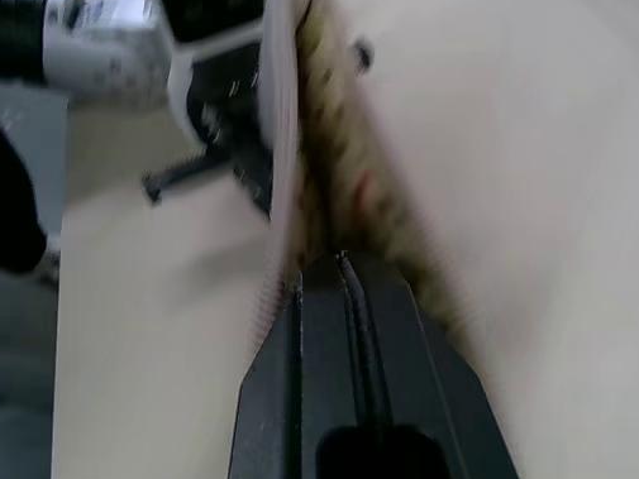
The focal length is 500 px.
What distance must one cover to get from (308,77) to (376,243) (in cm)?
4.0

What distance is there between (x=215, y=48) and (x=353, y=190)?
0.422 feet

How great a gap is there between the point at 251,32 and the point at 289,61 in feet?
0.343

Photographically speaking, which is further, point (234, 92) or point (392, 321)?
point (234, 92)

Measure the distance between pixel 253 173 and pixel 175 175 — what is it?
1.54 inches

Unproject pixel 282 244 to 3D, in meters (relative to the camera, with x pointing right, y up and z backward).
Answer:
(-0.007, -0.001, -0.097)

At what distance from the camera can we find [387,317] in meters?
0.069

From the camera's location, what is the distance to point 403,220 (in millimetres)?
98

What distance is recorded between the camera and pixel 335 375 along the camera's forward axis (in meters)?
0.062

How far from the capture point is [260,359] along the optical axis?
0.067 meters

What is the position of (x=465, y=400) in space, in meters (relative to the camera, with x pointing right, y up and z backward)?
(0.018, -0.020, -0.062)

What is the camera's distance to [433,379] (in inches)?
2.45

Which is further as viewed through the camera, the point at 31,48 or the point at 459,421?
the point at 31,48

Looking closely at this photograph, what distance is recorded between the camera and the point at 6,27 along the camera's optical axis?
263 mm

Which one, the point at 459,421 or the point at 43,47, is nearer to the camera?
the point at 459,421

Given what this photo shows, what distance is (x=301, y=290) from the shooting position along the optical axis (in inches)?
2.98

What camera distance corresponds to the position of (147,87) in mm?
291

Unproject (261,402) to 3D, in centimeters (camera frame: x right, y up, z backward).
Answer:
(-0.7, -2.0, -6.2)

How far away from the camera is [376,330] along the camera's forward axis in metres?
0.067
